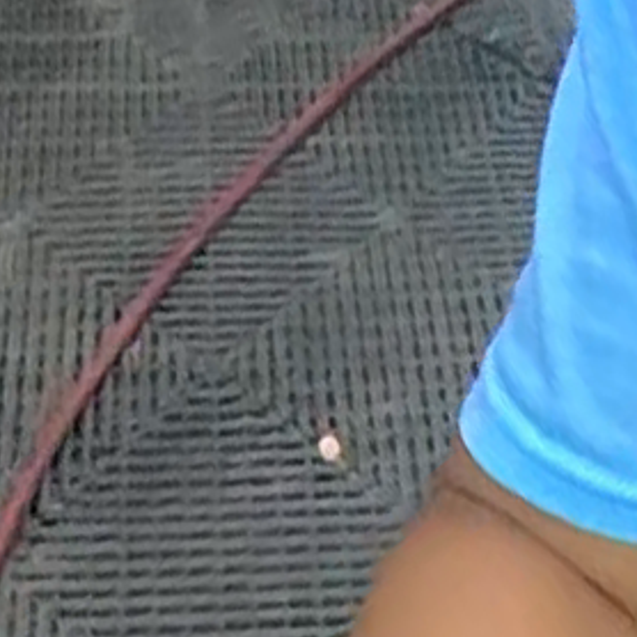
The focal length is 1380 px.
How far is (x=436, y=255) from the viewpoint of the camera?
1022mm

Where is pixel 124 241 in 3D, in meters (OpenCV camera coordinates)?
(-0.142, -0.056, 1.012)

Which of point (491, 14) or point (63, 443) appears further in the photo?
point (491, 14)

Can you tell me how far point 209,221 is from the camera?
3.373ft

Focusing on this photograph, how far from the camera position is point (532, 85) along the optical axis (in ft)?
3.706

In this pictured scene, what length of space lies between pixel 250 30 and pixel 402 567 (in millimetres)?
850

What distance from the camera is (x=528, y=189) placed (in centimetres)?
108.4

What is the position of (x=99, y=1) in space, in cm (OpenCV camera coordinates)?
(-17.9, -26.0, 114.0)

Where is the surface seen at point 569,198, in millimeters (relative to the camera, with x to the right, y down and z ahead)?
(60, -29, 332)

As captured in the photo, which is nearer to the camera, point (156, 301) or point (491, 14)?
point (156, 301)

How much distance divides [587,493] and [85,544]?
1.913 feet

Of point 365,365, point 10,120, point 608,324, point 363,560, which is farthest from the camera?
point 10,120

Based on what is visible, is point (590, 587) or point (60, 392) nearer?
point (590, 587)

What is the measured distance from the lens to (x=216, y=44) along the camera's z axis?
1.138 m

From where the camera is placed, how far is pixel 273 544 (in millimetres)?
875

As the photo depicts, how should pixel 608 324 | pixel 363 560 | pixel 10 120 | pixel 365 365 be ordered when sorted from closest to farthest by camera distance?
pixel 608 324, pixel 363 560, pixel 365 365, pixel 10 120

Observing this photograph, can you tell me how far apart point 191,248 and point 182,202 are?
0.054 metres

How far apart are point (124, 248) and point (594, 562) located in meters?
0.694

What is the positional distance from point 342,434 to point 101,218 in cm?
25.5

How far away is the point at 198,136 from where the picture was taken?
1091mm

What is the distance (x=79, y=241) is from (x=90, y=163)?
2.98 inches

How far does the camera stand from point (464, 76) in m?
1.137

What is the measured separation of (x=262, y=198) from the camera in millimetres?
1053
